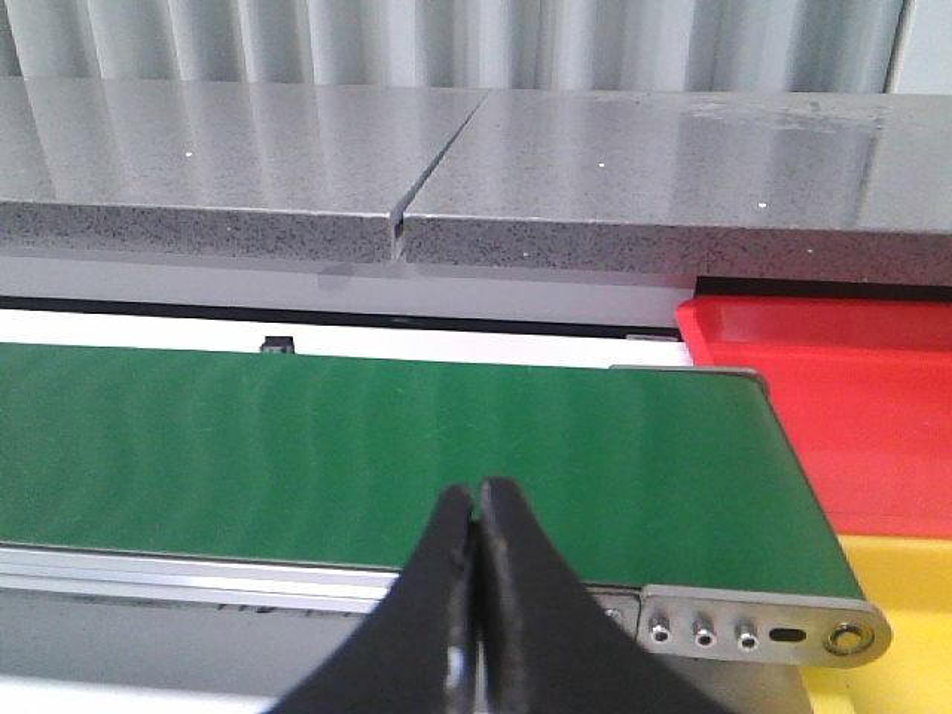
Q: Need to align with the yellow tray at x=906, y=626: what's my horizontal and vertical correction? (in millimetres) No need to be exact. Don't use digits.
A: one hundred eighty-five millimetres right; one hundred fifty-nine millimetres down
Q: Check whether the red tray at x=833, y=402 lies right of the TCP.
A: yes
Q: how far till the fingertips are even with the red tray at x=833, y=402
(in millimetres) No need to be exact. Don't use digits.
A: three hundred forty-three millimetres
